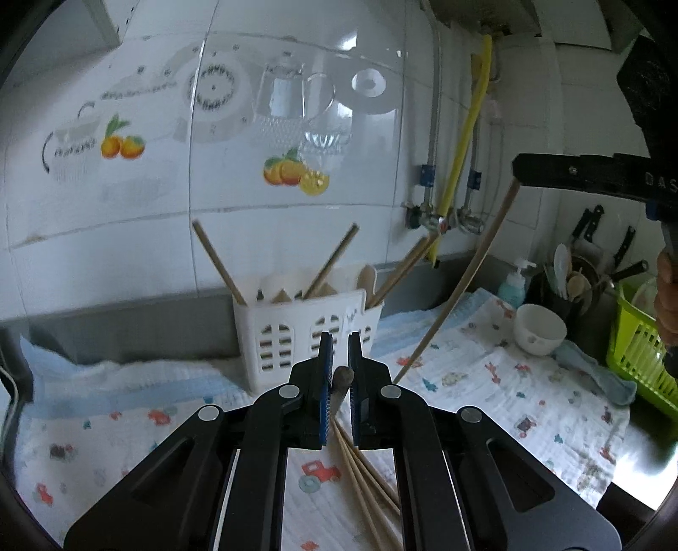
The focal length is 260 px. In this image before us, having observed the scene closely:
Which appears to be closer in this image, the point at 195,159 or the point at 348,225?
the point at 195,159

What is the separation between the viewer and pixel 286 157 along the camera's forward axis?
32.3 centimetres

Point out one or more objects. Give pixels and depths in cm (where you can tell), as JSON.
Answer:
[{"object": "white slotted plastic utensil holder", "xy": [293, 334], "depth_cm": 28.1}, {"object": "printed muslin cloth", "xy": [487, 381], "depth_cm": 34.5}, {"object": "utensil handle", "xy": [342, 378]}]

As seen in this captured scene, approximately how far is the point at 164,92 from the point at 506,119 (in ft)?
2.268

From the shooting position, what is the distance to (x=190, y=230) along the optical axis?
291 mm

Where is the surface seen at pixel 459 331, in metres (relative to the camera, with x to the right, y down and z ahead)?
(0.237, 0.115, 0.477)

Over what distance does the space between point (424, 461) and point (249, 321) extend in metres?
0.229

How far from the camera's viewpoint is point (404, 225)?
0.478 m

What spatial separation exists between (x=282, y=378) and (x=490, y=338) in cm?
40.1

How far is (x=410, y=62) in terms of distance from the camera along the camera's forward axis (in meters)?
0.349

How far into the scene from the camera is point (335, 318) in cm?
30.2

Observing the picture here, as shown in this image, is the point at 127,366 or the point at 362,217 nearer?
the point at 127,366

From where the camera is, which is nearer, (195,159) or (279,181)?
(195,159)

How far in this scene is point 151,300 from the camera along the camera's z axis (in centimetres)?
28.1

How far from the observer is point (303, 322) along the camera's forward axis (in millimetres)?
280

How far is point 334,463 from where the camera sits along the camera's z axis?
223 mm

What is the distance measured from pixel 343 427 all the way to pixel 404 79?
54.3 centimetres

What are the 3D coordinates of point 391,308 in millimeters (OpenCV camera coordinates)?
(97, 67, 501)
